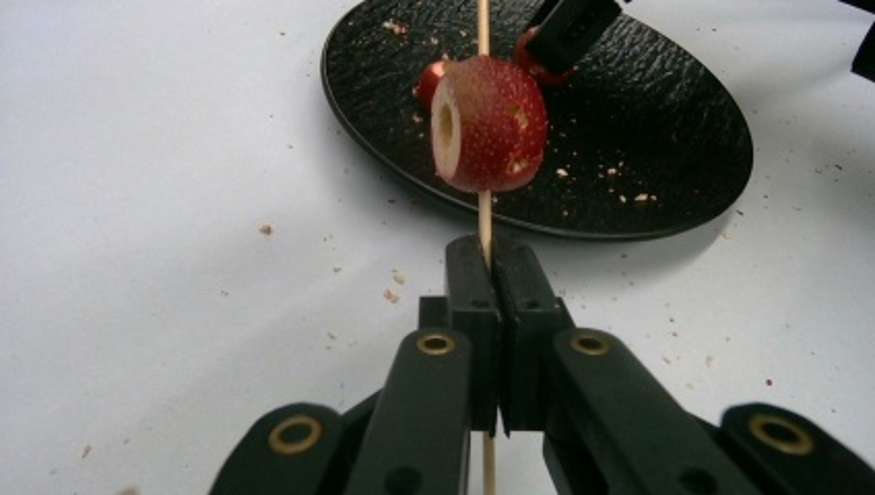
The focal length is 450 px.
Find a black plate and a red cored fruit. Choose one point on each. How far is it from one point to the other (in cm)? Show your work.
Black plate: pixel (644, 170), depth ≈ 20.1 cm
Red cored fruit: pixel (488, 104), depth ≈ 7.8 cm
Offset across the image ≈ 8.5 cm
Depth offset = 20.1 − 7.8 = 12.3 cm
Total distance = √(offset across the image² + depth offset²) = √(8.5² + 12.3²) = 15.0 cm
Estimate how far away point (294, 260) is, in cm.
16.1
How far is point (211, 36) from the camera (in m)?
0.242
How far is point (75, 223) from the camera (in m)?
0.158
